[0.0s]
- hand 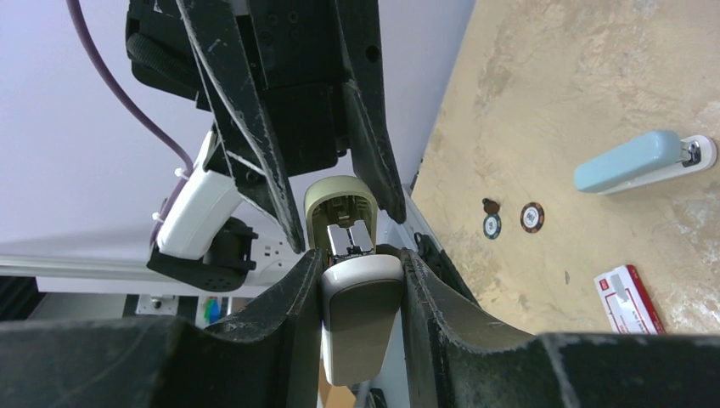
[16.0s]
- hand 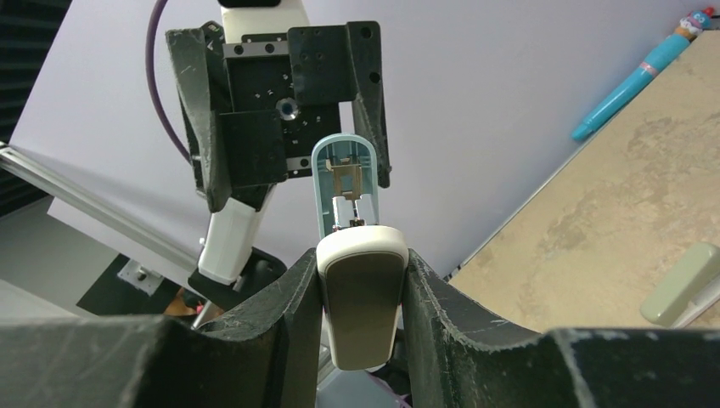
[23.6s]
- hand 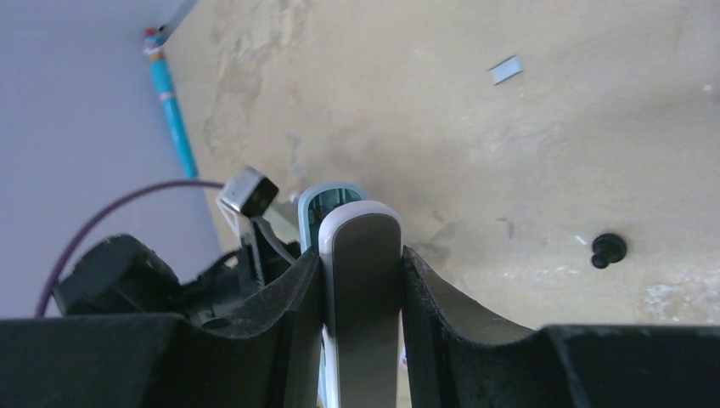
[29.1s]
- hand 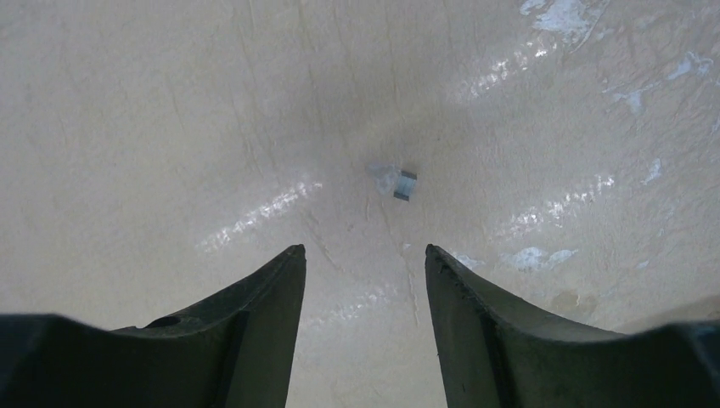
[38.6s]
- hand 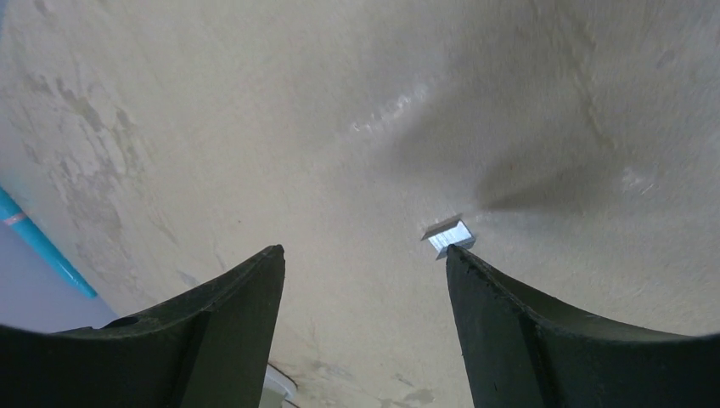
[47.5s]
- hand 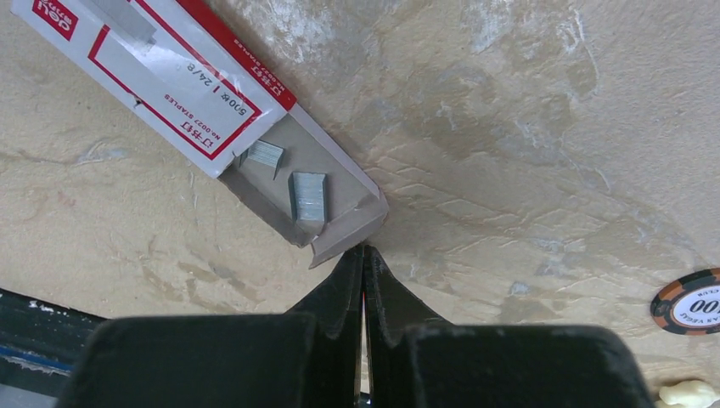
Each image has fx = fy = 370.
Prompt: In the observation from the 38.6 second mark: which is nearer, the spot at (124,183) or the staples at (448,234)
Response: staples at (448,234)

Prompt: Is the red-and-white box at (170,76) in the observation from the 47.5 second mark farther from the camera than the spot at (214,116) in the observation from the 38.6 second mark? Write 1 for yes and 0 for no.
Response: 0

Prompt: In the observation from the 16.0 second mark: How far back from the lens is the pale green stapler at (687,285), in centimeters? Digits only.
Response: 38.9

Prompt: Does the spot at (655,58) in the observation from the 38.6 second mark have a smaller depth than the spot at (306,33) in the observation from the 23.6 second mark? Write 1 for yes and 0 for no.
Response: 1

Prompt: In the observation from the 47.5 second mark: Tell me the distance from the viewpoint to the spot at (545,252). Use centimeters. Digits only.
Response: 14.5

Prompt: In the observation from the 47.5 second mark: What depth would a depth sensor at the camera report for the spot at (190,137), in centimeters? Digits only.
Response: 11.6

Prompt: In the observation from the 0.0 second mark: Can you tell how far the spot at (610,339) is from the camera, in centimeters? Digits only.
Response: 3.3

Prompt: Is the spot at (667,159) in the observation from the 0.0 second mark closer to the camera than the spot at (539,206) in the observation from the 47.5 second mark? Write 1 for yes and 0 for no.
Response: 0

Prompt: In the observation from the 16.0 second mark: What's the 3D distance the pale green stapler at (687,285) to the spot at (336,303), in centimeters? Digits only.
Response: 44.2

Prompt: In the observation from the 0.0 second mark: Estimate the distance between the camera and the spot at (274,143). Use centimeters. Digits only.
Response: 15.7

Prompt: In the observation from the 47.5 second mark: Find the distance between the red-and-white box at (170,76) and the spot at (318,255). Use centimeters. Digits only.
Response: 7.9

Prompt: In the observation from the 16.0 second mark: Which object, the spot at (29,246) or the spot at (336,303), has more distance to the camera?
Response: spot at (29,246)

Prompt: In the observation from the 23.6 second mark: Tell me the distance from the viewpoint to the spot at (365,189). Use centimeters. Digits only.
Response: 41.9

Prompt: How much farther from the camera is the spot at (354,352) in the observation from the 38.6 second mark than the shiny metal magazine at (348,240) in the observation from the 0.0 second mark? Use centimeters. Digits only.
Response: 14.4

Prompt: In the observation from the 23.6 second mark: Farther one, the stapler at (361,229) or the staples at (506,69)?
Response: staples

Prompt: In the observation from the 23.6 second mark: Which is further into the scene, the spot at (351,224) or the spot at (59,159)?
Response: spot at (59,159)

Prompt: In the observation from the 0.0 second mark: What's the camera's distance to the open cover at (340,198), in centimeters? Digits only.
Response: 14.9

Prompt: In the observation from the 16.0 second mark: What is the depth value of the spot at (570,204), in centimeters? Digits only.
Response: 66.1

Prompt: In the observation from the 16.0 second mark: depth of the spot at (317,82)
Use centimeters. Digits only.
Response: 24.8

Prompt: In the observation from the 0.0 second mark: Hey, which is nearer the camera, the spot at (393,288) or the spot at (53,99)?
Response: spot at (393,288)

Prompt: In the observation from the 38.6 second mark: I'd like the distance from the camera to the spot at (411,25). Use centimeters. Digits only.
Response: 13.1

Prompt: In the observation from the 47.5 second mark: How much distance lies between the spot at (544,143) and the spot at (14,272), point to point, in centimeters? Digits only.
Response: 25.7

